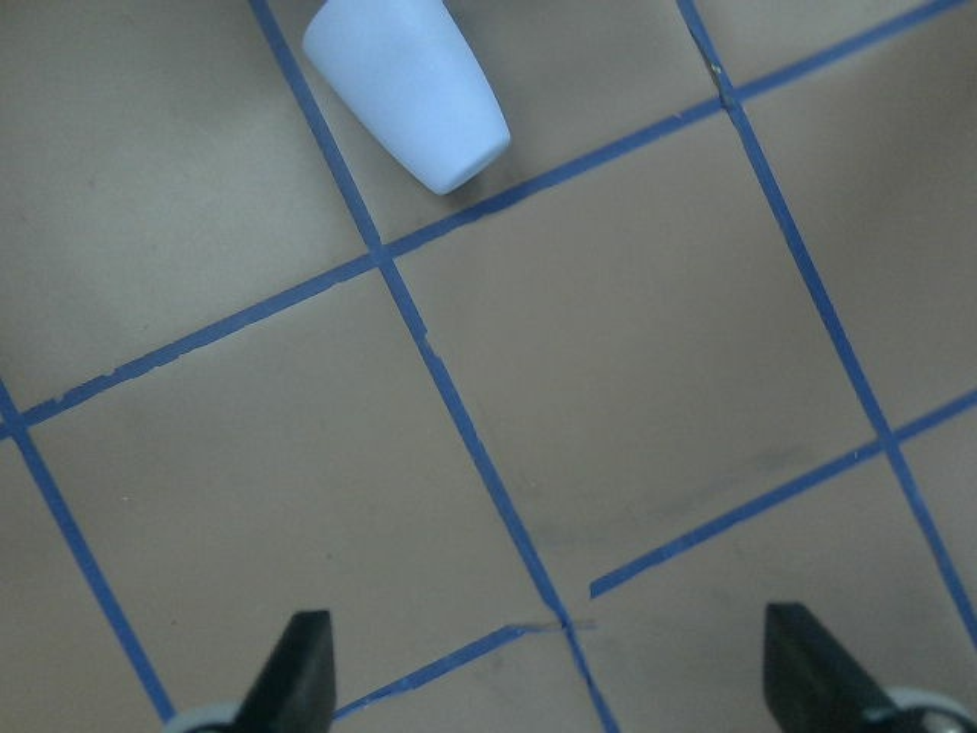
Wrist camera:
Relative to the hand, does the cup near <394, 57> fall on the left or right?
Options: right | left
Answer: left
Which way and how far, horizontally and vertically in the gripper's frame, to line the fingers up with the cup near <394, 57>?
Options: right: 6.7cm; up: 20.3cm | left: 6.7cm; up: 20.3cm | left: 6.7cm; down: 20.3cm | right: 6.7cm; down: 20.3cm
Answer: left: 6.7cm; up: 20.3cm
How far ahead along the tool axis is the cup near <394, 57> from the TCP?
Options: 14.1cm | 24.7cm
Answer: 24.7cm
